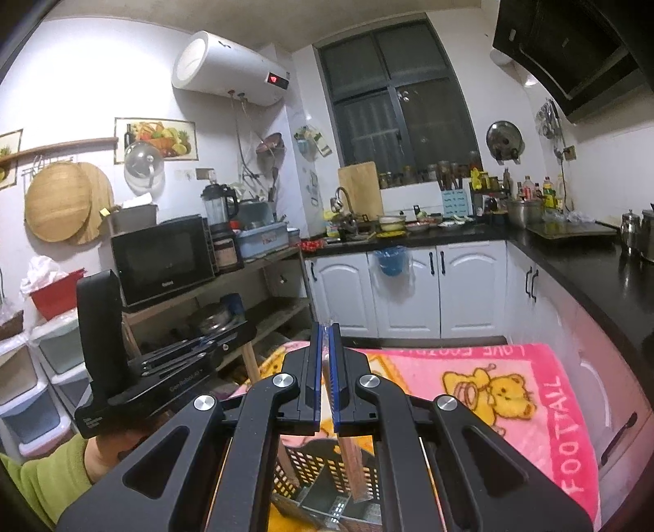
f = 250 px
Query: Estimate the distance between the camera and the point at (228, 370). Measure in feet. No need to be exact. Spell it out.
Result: Four feet.
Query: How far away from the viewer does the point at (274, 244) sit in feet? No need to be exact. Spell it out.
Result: Five feet.
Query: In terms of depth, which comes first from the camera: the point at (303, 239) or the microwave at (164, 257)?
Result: The microwave at (164, 257).
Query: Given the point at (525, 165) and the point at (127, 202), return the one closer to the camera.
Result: The point at (127, 202).
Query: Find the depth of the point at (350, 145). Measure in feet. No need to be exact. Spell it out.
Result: Seven feet.
